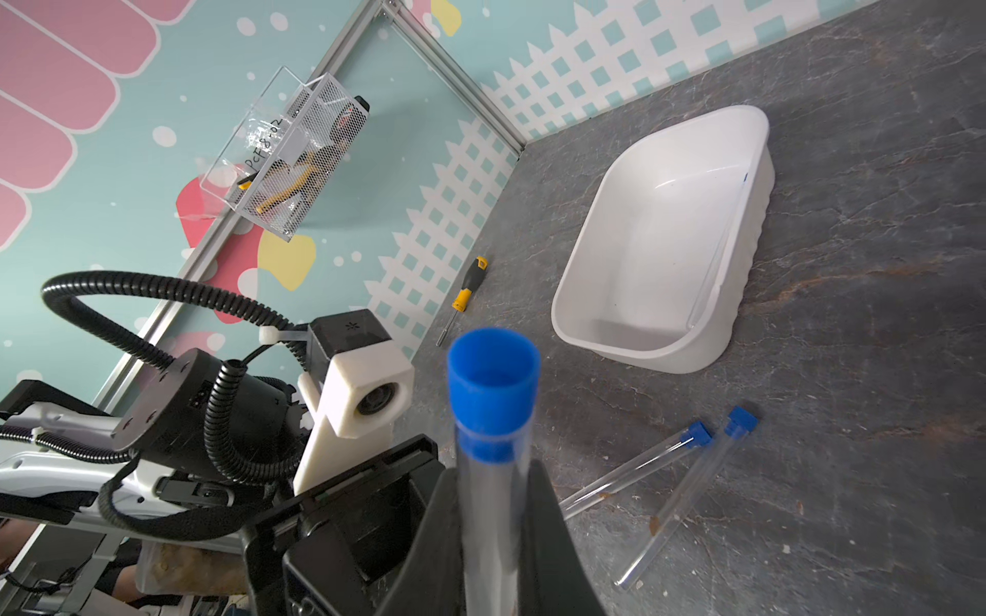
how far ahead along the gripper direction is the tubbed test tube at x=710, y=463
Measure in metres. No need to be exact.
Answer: It's 0.12 m.
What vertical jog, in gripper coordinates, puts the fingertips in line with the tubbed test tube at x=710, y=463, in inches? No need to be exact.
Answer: The up/down move of the end effector in its own frame that lines it up with the tubbed test tube at x=710, y=463 is 5 in down.
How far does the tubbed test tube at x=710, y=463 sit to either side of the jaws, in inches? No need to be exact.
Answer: Roughly 7 in right for the tubbed test tube at x=710, y=463.
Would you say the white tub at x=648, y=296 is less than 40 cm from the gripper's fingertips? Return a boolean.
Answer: true
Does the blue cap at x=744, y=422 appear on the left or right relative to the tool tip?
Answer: Right, that's it.
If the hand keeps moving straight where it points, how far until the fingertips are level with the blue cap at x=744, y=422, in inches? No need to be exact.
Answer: Something like 5 in.
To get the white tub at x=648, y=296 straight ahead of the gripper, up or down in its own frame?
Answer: In the gripper's own frame, the vertical direction toward the white tub at x=648, y=296 is down.
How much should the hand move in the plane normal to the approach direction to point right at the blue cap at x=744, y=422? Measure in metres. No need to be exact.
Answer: Aligning the claw with the blue cap at x=744, y=422 in the gripper's own frame takes 0.19 m right and 0.10 m down.
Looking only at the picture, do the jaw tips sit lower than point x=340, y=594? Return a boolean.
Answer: False.
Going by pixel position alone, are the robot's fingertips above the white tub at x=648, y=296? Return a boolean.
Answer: False.
